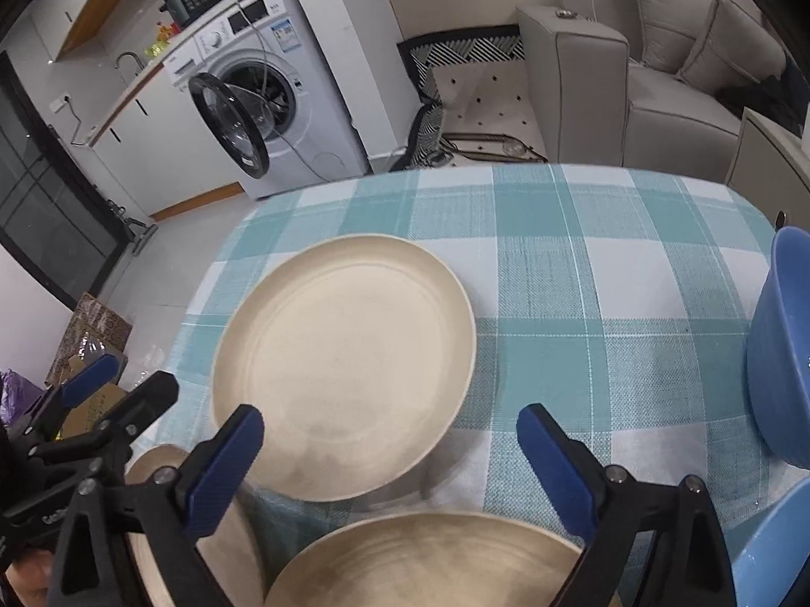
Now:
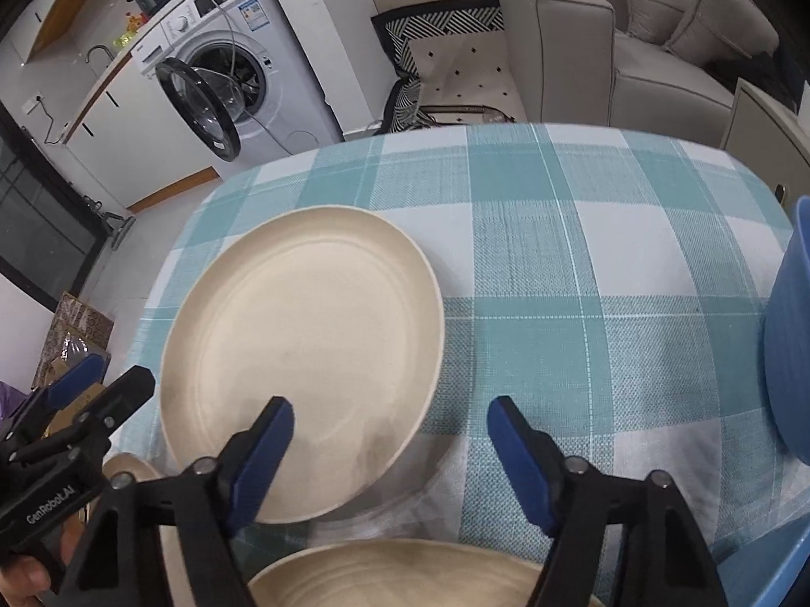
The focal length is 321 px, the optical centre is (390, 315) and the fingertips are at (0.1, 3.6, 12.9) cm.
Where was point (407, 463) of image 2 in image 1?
[439, 453]
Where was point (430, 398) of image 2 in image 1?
[461, 402]
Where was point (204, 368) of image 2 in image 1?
[253, 372]
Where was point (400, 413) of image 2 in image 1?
[435, 413]
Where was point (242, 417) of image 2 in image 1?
[287, 415]
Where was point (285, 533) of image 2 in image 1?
[331, 509]
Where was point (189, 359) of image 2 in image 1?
[238, 363]
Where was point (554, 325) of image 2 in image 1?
[563, 342]
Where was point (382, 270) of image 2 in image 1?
[422, 293]
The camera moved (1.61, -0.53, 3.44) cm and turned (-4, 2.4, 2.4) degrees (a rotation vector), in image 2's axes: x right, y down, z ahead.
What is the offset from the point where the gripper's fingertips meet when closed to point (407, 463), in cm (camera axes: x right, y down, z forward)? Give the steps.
In image 1: (439, 453)
Lens distortion: small
Without the rotation = (439, 453) rotated by (4, -2.4, -2.4) degrees = (429, 425)
Disparity in y = 425 - 463 = -38 px
Pixels from centre = 425 - 315 = 110 px
Depth = (focal length · move down - pixels from centre · move ahead) / disparity = (321 · (-0.53) - 110 · 3.44) / (-38) = (-170.13 - 378.4) / (-38) = -548.53 / (-38) = 14.4 cm
Right of the camera ≈ 0.8 cm
Down from the camera ≈ 7.2 cm
Offset = (right, down, depth) - fingertips = (0.8, 7.2, 14.4) - (0.1, 3.6, 12.9) = (0.7, 3.6, 1.5) cm
Between the fingers? no
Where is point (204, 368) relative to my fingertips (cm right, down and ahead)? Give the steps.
In image 1: (253, 372)
Lens distortion: too large to triangulate
Depth ≈ 20.3 cm
Right of the camera ≈ -13.6 cm
Down from the camera ≈ 3.9 cm
Offset = (right, down, depth) - fingertips = (-13.6, 3.9, 20.3) - (0.1, 3.6, 12.9) = (-13.7, 0.3, 7.4) cm
Between the fingers? no
